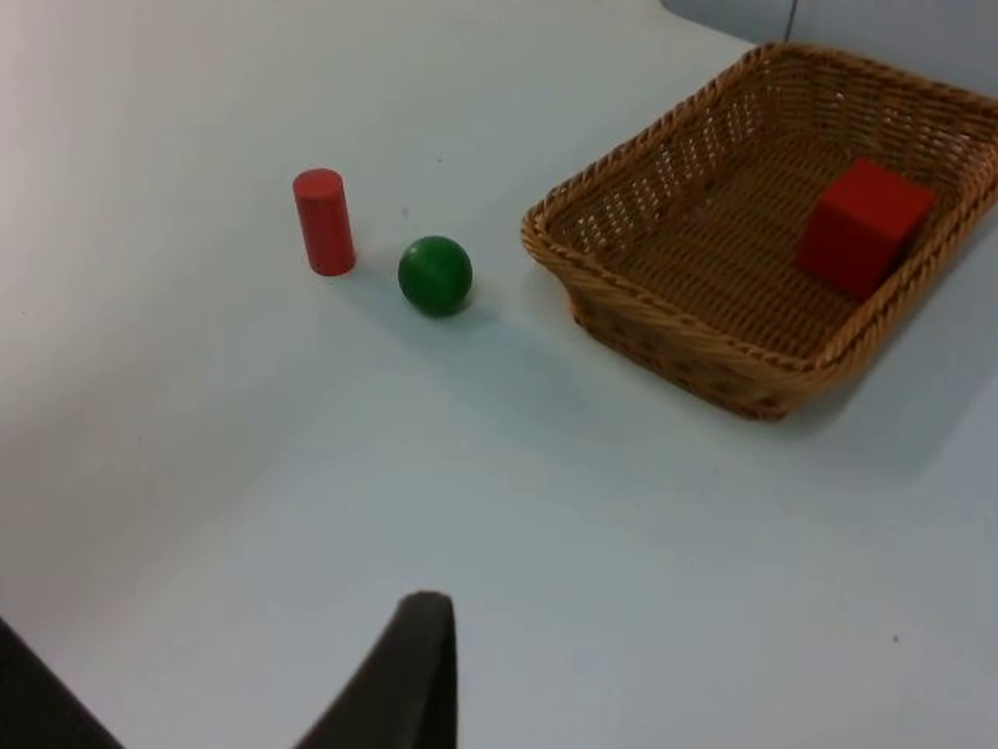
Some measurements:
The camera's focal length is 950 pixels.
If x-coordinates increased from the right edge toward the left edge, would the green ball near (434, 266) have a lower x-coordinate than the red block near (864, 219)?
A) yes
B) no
B)

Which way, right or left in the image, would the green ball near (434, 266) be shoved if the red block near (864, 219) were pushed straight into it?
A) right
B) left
B)

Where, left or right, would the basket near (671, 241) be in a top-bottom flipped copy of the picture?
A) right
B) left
A)

